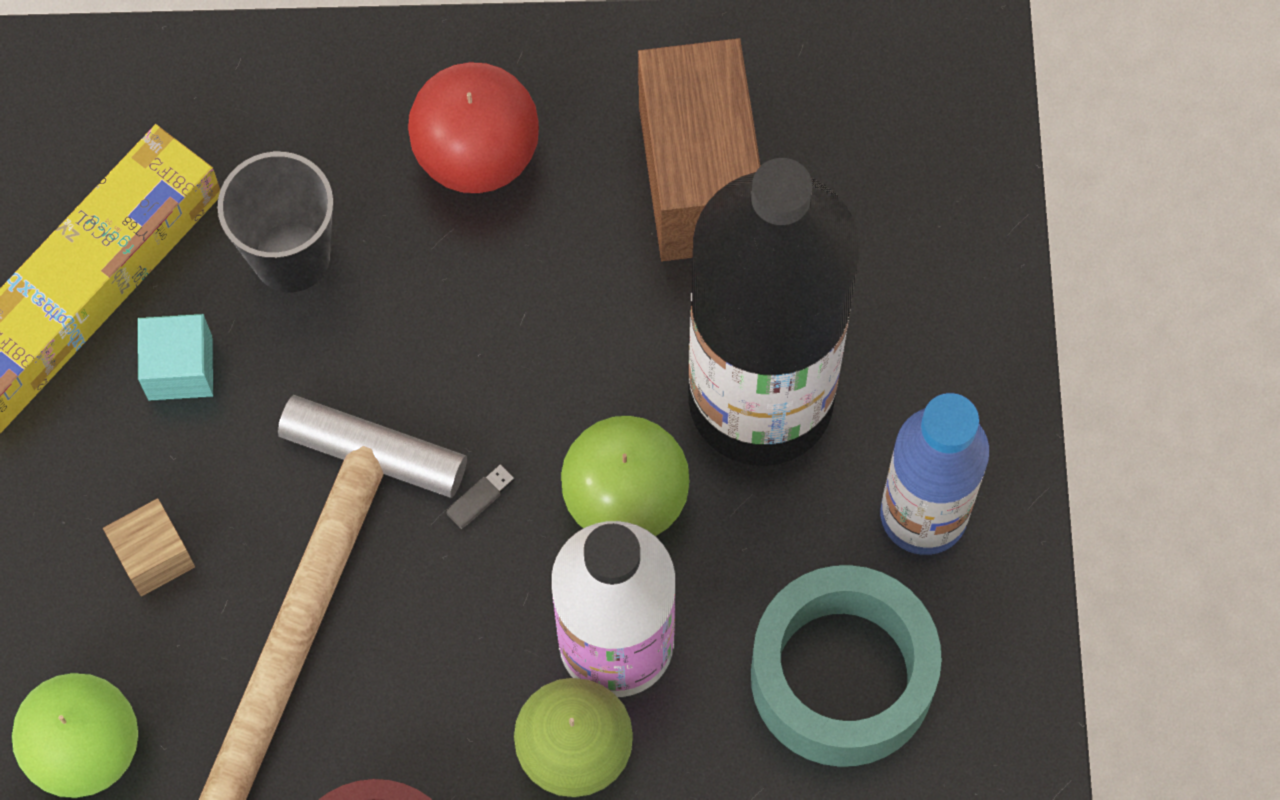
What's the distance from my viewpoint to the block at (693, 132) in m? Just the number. 1.72
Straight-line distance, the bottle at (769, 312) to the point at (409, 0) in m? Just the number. 1.37
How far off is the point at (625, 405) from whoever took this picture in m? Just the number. 1.74
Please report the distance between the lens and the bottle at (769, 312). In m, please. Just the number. 1.51
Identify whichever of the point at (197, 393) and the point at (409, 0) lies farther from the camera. point at (409, 0)
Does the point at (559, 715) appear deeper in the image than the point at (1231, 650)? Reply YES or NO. NO
